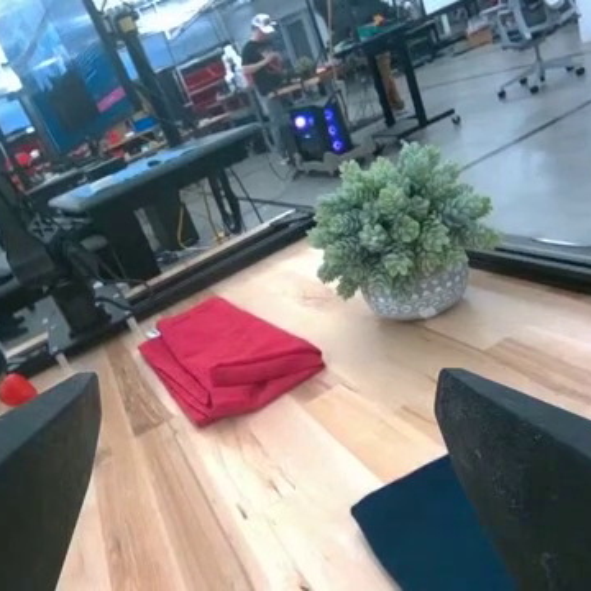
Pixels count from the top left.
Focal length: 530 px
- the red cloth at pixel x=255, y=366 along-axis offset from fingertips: 12.5 inches
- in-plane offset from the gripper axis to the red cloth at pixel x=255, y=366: right: 0.8 inches, down: 6.4 inches
